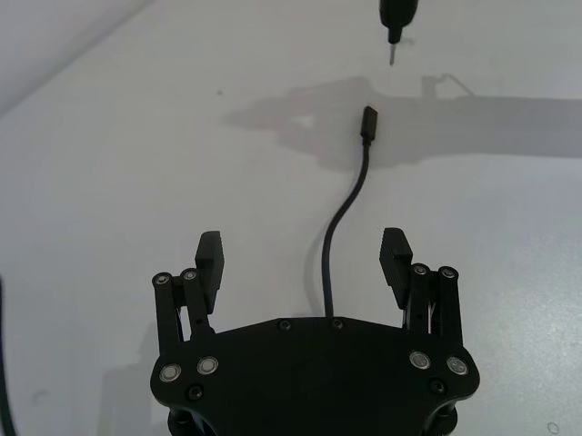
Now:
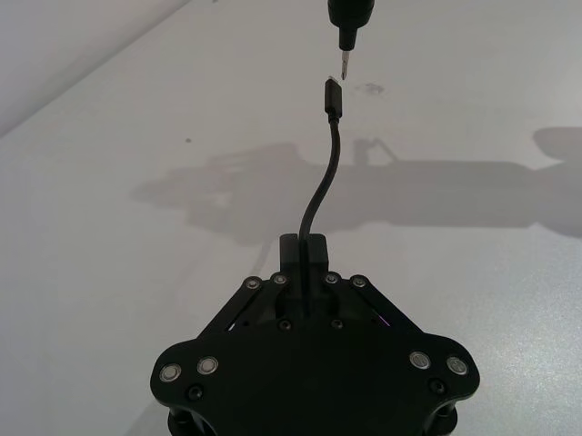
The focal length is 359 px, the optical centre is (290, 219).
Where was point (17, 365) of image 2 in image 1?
[61, 298]
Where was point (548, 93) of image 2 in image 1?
out of view
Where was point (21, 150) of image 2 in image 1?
[51, 103]
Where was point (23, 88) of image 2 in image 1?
[51, 42]
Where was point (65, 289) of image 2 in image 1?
[100, 232]
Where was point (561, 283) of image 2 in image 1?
out of view
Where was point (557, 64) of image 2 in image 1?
out of view
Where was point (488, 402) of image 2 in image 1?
[507, 339]
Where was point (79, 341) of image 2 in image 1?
[115, 278]
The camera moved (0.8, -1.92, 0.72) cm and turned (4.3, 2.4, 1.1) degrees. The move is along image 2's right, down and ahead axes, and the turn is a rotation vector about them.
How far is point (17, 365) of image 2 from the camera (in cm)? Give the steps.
Match in image 1: (61, 298)
Lens distortion: small
Without the rotation = (61, 298) rotated by (-4.3, -2.4, -1.1) degrees = (36, 334)
Shift in y = 334 - 365 = -31 px
Pixels from centre = 334 - 219 = 115 px
Depth = (focal length × move down - pixels from centre × move ahead) / shift = (359 × (-1.92) - 115 × 0.72) / (-31) = (-689.28 - 82.8) / (-31) = -772.08 / (-31) = 24.9 cm
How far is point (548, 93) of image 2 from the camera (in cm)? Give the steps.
Match in image 1: out of view, so can't triangulate
Depth by eye ≈ 33.4 cm
